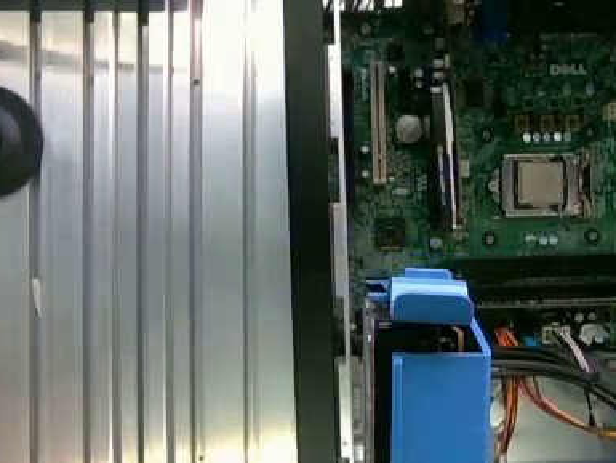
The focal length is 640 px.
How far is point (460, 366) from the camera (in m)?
0.127
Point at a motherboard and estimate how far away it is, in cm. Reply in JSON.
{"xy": [501, 159], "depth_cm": 45.2}
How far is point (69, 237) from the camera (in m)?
0.465
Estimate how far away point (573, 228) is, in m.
0.454
